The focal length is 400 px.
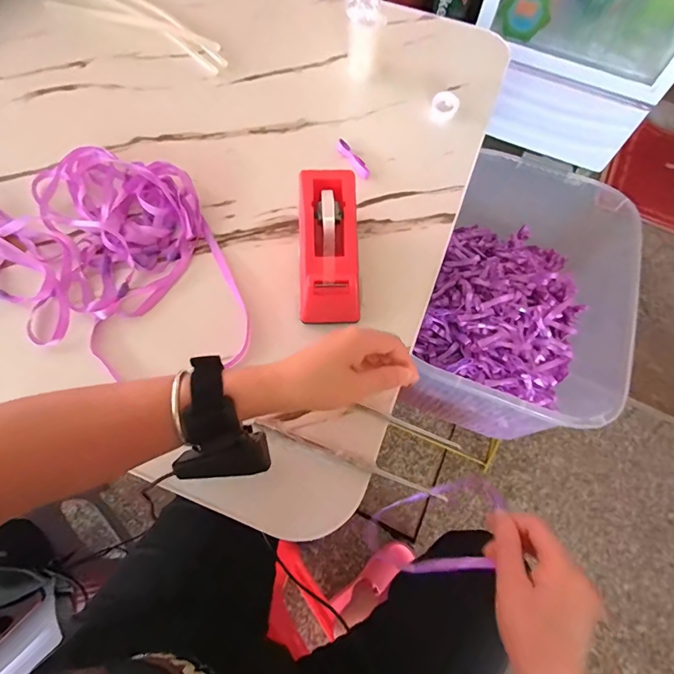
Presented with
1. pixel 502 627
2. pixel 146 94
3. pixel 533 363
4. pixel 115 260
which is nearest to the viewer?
pixel 502 627

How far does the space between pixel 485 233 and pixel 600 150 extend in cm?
92.4

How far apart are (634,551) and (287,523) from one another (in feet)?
3.677

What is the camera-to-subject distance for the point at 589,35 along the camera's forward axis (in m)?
1.400

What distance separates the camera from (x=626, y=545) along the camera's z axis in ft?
3.348

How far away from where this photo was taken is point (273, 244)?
0.458m

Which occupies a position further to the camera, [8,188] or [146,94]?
[146,94]

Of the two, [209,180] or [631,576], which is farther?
[631,576]

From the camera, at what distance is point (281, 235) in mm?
464

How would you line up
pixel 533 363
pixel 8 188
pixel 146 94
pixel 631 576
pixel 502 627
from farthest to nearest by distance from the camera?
pixel 631 576 > pixel 533 363 > pixel 146 94 > pixel 8 188 > pixel 502 627

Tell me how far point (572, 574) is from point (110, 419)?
1.091ft

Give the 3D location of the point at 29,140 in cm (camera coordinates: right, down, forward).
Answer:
(-46.3, -29.6, 59.6)

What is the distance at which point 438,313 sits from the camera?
69.7cm

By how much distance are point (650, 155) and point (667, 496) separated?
145.8cm

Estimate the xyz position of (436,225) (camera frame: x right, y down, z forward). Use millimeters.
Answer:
(120, -134, 477)

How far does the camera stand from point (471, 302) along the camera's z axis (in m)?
0.685

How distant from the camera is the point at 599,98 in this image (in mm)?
1294

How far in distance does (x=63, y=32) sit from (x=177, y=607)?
2.702 ft

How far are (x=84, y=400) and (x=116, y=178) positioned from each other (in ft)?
1.062

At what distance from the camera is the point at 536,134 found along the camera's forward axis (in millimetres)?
1446

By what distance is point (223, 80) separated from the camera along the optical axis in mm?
583

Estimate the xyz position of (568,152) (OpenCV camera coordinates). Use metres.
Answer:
(0.841, -0.668, 1.439)

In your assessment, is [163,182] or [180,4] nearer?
[163,182]
